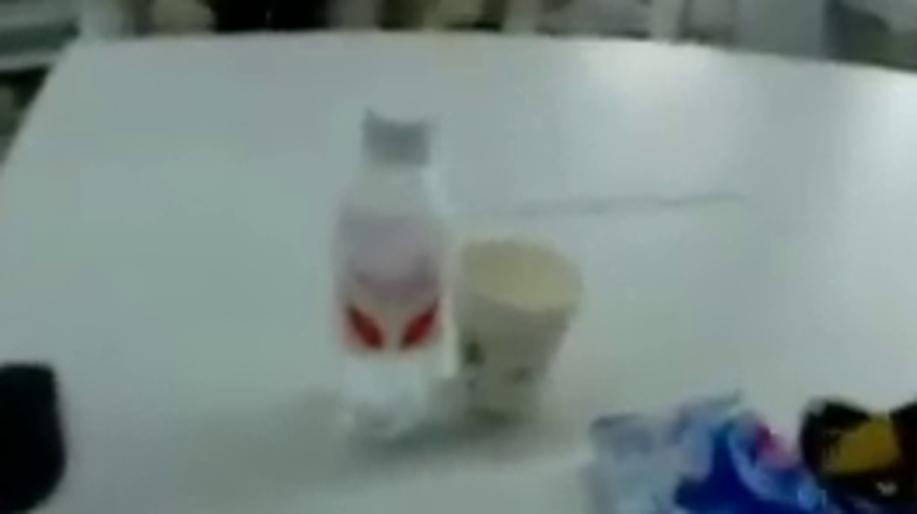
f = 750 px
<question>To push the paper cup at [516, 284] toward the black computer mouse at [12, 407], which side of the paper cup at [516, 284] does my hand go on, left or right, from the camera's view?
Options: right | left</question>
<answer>right</answer>
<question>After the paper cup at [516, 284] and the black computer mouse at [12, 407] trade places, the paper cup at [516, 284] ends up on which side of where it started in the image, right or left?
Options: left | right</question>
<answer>left</answer>
